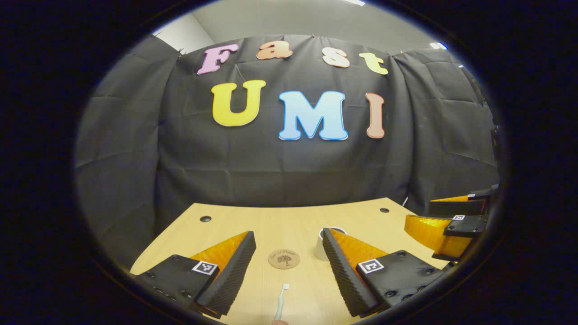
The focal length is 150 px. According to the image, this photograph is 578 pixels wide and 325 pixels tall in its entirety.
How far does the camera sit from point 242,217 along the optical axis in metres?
0.520

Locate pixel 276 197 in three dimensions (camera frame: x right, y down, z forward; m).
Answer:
(-0.067, 0.172, 0.723)

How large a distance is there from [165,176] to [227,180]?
18.52 inches

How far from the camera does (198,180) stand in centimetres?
69.2

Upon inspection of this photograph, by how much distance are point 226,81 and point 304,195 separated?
0.814 meters

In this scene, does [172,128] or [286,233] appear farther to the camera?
[172,128]

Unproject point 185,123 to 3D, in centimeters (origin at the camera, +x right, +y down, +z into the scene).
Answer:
(-58.4, -27.9, 62.8)

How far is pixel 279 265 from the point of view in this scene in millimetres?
284

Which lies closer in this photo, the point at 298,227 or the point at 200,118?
the point at 298,227

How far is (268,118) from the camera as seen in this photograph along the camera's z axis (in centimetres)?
65.0

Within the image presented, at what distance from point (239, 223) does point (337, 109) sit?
72.8 centimetres

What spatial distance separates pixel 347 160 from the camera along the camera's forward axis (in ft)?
2.309

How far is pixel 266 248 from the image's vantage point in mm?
357

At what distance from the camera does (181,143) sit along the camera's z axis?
64.8cm

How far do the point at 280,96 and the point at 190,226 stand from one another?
0.754 m

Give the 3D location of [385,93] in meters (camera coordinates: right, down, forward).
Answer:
(0.591, -0.519, 0.629)

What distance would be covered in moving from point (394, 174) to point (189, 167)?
1.186m

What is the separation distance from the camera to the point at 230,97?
2.014 ft

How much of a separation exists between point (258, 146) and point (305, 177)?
0.285m

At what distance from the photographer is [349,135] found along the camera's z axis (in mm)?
677

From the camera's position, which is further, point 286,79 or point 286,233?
point 286,79
